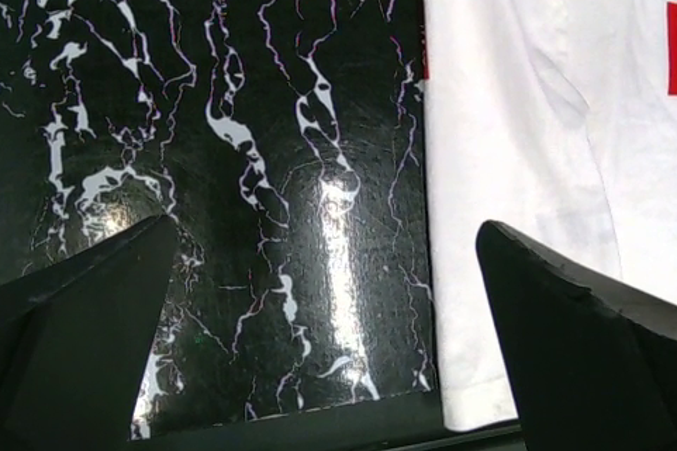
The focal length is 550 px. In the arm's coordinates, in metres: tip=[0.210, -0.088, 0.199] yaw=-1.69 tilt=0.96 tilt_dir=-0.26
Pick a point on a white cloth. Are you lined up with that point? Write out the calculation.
White cloth: at (560, 138)
Where the gripper would land, going straight down: (266, 220)
Offset right in the picture ≈ 0.190 m
Offset up in the picture ≈ 0.055 m
Picture right, in the arm's axes = (cos(yaw), sin(yaw)) = (cos(-1.69), sin(-1.69)) = (-0.119, -0.993)
Picture up, in the arm's axes = (-sin(yaw), cos(yaw)) = (0.993, -0.119)
Move = offset right × picture right + offset up × picture up = 0.190 × (-0.119, -0.993) + 0.055 × (0.993, -0.119) = (0.032, -0.195) m
Goal = tip + move = (0.210, -0.088) + (0.032, -0.195) = (0.242, -0.283) m
Distance to move = √(0.032² + (-0.195)²) = 0.198 m
Lined up (within 0.02 m)? 0.198 ≥ 0.02, so no
